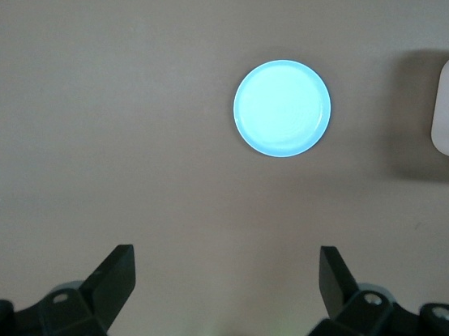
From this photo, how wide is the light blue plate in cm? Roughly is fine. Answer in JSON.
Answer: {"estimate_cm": 19}
